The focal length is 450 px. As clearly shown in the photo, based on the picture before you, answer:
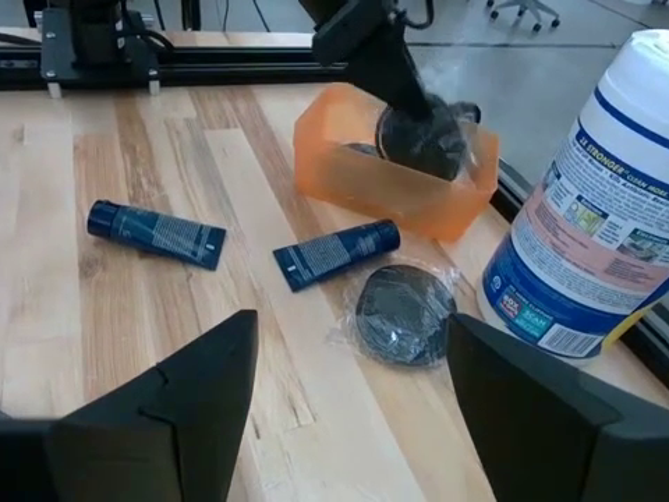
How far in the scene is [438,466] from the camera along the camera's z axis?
0.281 metres

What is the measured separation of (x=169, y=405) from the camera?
0.061m

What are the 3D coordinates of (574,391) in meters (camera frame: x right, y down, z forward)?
(0.036, 0.021, 0.069)

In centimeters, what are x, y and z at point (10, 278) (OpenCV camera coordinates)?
(-23.5, 2.0, 31.4)

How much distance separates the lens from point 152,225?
13.75 inches

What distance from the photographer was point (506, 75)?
3.367 metres

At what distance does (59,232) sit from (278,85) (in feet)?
1.180

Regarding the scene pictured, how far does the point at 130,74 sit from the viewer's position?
20.25 inches

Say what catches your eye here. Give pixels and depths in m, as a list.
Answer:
- wrapped grey pot (424, 134): 0.374 m

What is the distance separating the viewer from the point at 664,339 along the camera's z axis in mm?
373

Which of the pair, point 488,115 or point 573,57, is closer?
point 488,115

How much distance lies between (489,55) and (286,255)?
12.515ft

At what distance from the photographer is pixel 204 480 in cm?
7.1

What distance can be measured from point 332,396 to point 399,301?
3.84 inches

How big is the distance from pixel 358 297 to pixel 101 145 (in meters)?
0.303

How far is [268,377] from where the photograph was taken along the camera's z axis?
0.986ft

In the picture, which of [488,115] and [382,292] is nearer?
[382,292]

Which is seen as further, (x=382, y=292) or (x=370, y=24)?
(x=382, y=292)
